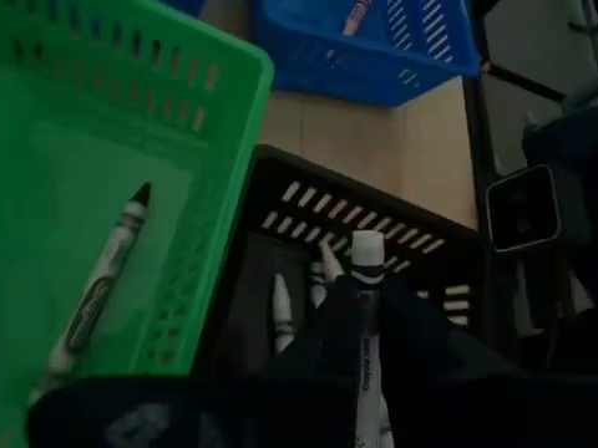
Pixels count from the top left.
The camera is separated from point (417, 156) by 23.9 centimetres.
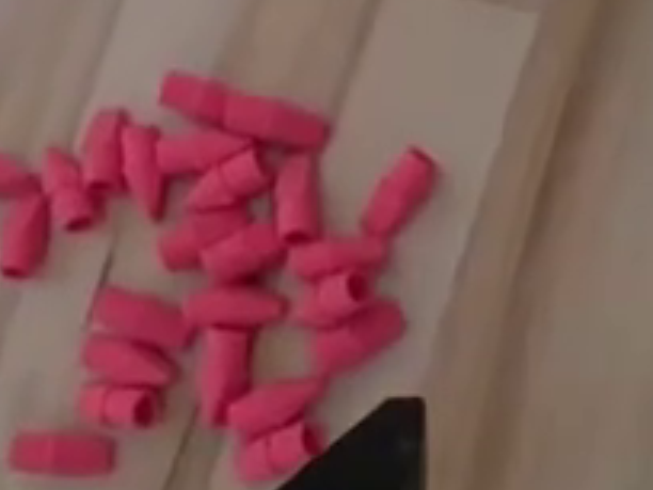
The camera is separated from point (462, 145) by 26.1 centimetres.
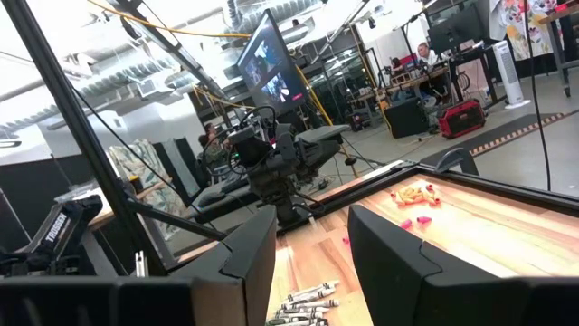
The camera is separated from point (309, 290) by 46.9 centimetres.
